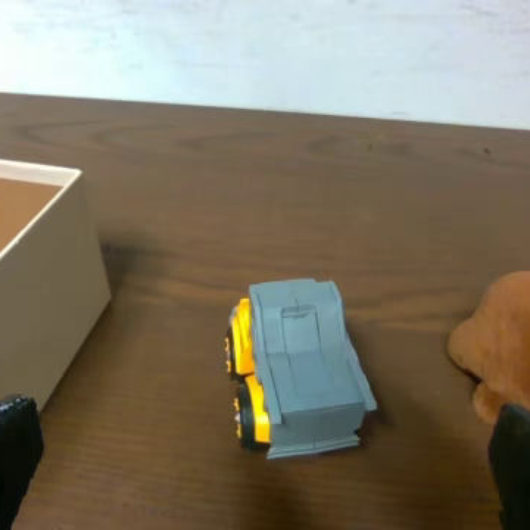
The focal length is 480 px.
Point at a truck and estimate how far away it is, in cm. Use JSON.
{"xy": [304, 399], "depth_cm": 20.7}
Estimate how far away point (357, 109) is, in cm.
58.4
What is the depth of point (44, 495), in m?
0.234
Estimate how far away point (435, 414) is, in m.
0.274
